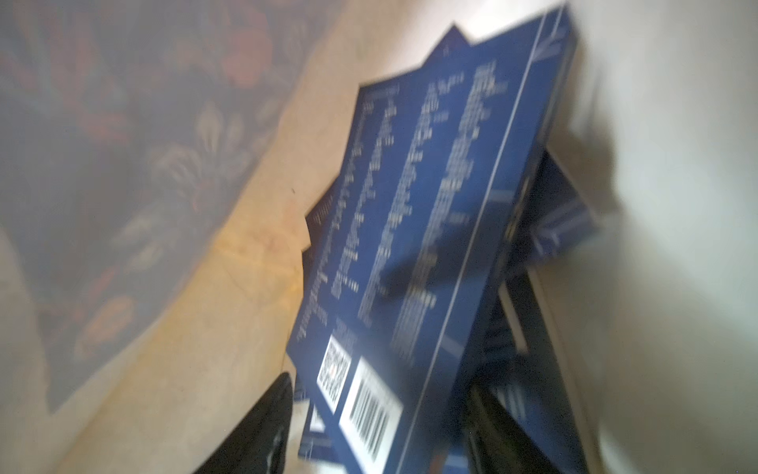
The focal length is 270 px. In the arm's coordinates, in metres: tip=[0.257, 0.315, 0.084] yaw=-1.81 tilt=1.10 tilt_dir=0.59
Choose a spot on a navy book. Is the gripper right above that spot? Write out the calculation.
Navy book: pixel (410, 247)
Where the gripper would land: (388, 382)
Gap right in the image ≈ 0.003 m
Gap up in the image ≈ 0.047 m
Image right, in the arm's axes = (cos(yaw), sin(yaw)) = (cos(-1.81), sin(-1.81)) = (-0.237, -0.972)
Image up, in the arm's axes = (-sin(yaw), cos(yaw)) = (0.972, -0.237)
Move = gap right · image right + gap up · image up = 0.003 · (-0.237, -0.972) + 0.047 · (0.972, -0.237) = (0.045, -0.014) m
Target = tip + move = (0.257, 0.315) + (0.045, -0.014) = (0.302, 0.301) m
Distance to move = √(0.045² + (-0.014)²) = 0.047 m
Lined up (within 0.02 m)? 0.047 ≥ 0.02, so no
